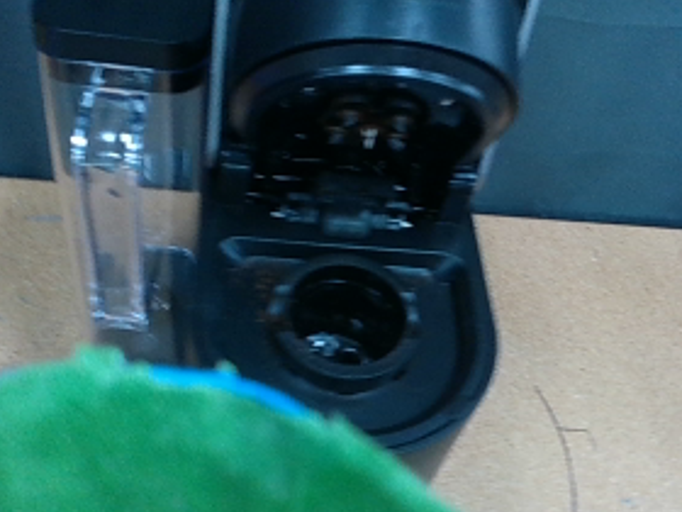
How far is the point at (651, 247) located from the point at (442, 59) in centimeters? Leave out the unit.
58.0
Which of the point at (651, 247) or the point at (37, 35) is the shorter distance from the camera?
point at (37, 35)
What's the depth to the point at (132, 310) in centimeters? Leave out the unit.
39.9
